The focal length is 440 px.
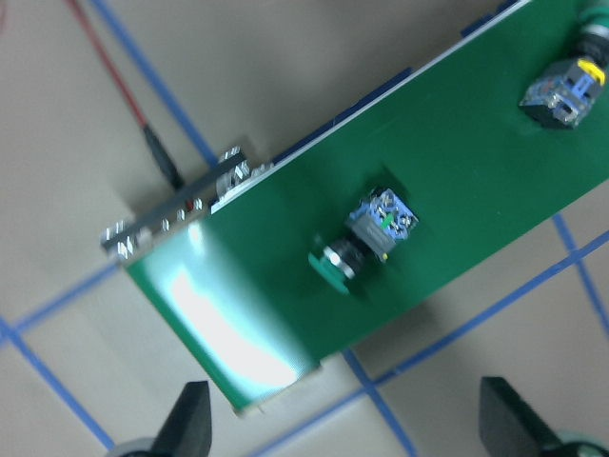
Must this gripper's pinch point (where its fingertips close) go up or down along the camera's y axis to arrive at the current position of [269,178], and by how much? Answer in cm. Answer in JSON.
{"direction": "up", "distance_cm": 9.6}

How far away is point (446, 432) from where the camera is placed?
0.495 metres

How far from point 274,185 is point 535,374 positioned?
1.207 feet

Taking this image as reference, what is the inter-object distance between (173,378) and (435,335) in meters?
0.273

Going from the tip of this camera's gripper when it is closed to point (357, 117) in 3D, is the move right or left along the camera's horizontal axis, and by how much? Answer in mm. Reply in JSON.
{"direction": "right", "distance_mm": 25}

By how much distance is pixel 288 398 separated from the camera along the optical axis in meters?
0.467

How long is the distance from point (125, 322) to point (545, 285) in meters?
0.426

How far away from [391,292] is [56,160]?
0.310m

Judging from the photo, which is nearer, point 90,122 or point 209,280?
point 209,280

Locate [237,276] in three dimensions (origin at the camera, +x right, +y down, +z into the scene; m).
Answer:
(-0.055, 0.036, 0.348)

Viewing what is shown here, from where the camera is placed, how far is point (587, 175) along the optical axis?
0.352 meters

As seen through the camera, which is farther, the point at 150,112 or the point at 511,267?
the point at 511,267

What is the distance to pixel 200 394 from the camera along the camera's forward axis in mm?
135

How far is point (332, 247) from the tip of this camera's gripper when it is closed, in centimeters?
18.9

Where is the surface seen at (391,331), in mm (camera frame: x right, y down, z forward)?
(87, 105, 455)

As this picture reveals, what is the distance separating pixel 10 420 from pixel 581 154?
588 mm

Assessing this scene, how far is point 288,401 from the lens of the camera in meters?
0.468

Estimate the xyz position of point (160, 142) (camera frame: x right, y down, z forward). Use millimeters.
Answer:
(-128, -77, 385)

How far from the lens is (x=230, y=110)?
38.3cm

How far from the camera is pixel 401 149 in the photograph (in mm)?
334

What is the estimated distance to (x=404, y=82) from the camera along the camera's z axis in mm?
324

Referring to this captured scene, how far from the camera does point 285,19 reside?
37.1cm

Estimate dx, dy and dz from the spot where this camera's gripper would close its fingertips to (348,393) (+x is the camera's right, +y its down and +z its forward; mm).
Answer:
(32, 117, 311)

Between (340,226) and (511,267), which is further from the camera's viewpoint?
(511,267)

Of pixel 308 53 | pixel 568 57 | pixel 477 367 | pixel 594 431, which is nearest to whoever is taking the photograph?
pixel 568 57

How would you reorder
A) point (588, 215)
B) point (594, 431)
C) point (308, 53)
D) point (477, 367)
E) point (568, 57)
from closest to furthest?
point (568, 57) < point (308, 53) < point (588, 215) < point (477, 367) < point (594, 431)

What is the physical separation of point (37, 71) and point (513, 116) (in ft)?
1.265
